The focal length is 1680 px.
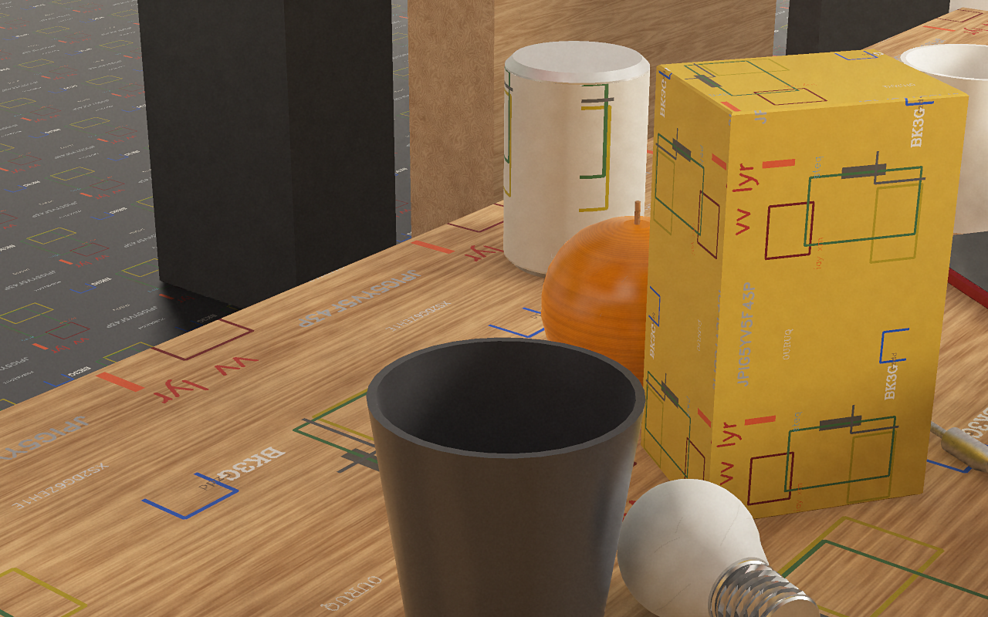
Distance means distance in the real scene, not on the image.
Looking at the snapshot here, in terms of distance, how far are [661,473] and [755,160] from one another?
15.2 centimetres

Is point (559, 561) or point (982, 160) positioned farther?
point (982, 160)

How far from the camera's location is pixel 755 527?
564 millimetres

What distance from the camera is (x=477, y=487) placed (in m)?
0.485

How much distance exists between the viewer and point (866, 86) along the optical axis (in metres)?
0.603

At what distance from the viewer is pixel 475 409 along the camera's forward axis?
56.0 cm

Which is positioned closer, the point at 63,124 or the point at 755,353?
the point at 755,353

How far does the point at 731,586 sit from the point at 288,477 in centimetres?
20.8

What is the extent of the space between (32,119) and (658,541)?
3.545m

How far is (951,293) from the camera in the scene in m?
0.851

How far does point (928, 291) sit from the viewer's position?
0.621 m

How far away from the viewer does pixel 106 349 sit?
8.781 feet

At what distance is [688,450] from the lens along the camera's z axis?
64.3 centimetres

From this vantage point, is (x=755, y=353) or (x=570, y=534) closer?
(x=570, y=534)

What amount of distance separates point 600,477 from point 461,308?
343 mm

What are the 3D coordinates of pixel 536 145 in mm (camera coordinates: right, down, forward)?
(21, -82, 839)

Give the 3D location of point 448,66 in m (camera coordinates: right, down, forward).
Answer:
(-0.052, -0.276, 1.913)
